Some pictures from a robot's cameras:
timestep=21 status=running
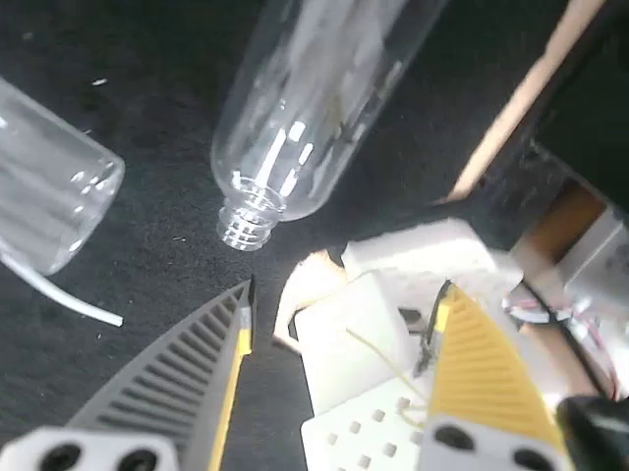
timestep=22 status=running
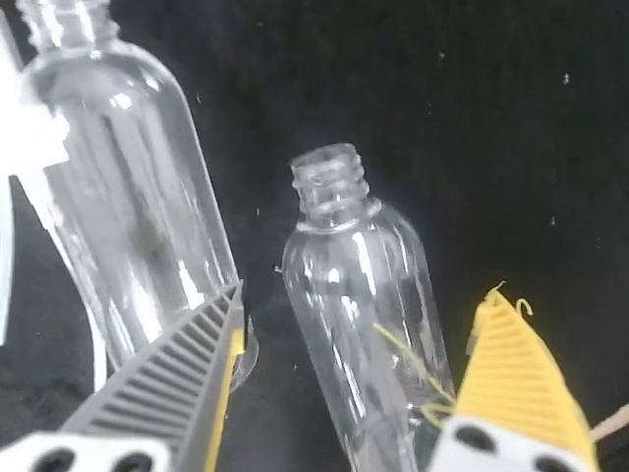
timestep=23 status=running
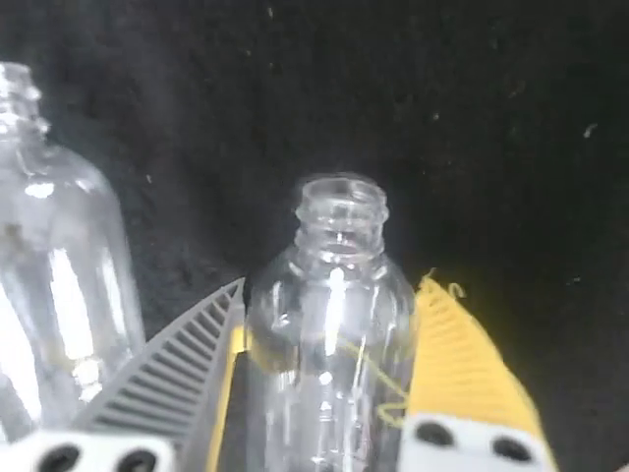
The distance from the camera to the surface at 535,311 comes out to 13.8 cm.
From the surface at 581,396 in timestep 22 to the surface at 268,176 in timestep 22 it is 14.7 cm.
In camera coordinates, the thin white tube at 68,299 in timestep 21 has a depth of 19.9 cm.
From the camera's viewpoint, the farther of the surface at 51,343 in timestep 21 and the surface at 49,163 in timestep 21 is the surface at 51,343 in timestep 21.
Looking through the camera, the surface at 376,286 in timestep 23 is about 13.4 cm away.
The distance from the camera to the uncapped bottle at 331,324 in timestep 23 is 12.8 cm.
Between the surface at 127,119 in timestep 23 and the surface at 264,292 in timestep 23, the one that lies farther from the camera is the surface at 264,292 in timestep 23.
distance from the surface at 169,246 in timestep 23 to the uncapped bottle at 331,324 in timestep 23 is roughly 5.2 cm
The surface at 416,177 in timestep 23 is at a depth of 12.1 cm.
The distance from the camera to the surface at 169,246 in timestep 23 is 13.1 cm.
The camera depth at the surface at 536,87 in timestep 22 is 13.9 cm.
